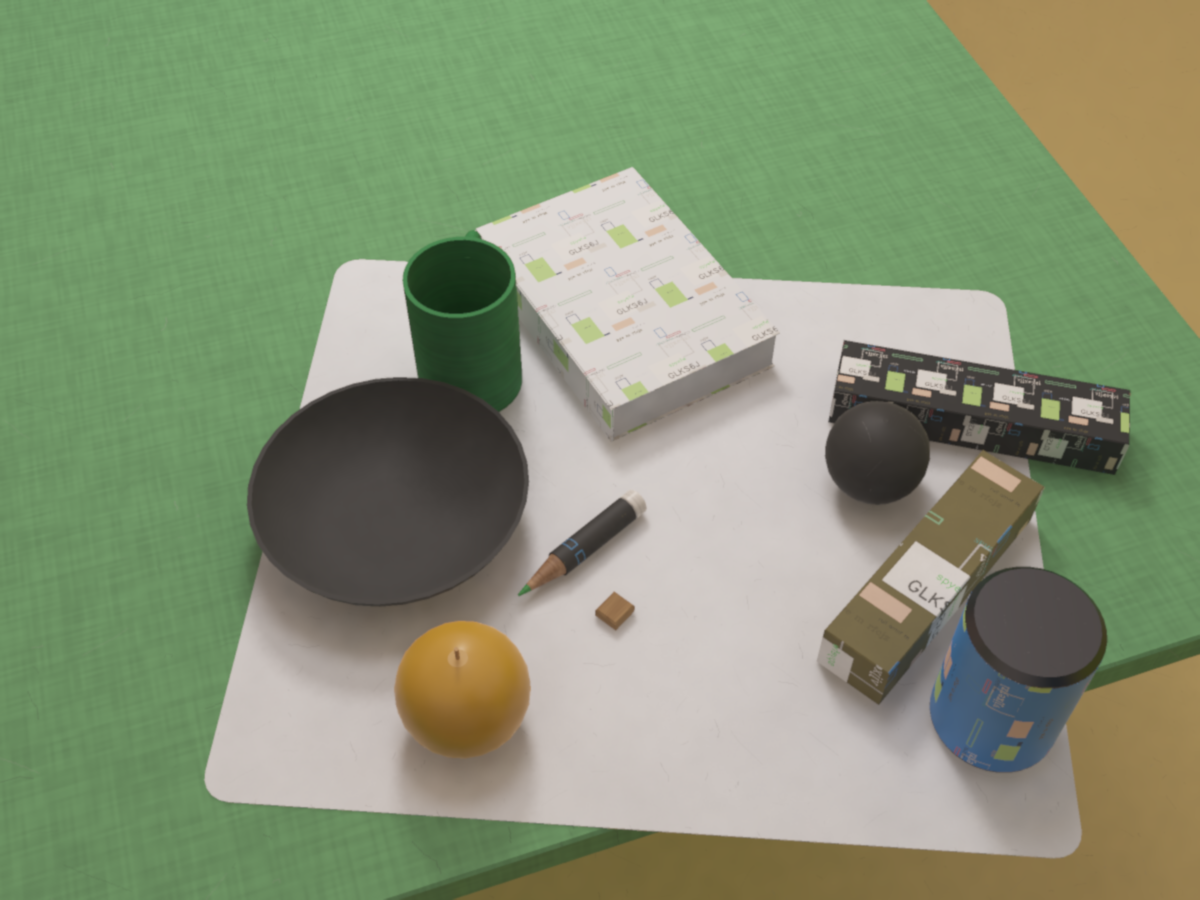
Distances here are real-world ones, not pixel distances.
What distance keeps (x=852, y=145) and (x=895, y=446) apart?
0.364 meters

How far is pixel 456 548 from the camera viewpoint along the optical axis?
892 millimetres

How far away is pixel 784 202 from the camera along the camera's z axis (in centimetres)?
109.6

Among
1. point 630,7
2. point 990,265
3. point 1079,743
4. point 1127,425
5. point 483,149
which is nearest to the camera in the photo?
point 1127,425

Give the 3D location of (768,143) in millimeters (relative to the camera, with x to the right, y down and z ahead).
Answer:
(137, -249, 1139)

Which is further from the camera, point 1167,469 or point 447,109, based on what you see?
point 447,109

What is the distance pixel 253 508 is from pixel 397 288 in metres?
0.240

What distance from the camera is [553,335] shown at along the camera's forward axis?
3.166 feet

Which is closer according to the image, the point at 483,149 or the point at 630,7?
the point at 483,149

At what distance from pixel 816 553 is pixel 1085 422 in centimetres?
19.9

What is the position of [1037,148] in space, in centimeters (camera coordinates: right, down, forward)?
(35.5, -24.4, 113.5)

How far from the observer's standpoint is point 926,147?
113.6cm

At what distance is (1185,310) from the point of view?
1.961m

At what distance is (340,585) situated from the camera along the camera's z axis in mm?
863

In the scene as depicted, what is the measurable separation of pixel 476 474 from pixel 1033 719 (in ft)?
1.245

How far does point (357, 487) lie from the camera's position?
92.2 cm

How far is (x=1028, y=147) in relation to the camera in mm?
1136

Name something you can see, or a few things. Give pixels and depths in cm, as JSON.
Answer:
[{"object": "bowl", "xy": [388, 491], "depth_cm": 92.0}, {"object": "mug", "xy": [466, 339], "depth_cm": 89.7}]
